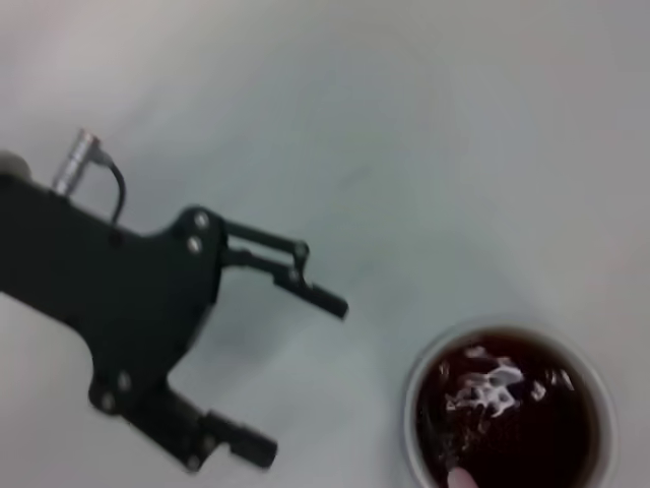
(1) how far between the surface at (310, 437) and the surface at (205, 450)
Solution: 0.095 m
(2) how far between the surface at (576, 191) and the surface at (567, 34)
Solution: 0.098 m
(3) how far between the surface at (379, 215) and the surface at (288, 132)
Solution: 0.079 m
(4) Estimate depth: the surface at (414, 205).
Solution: 0.354 m
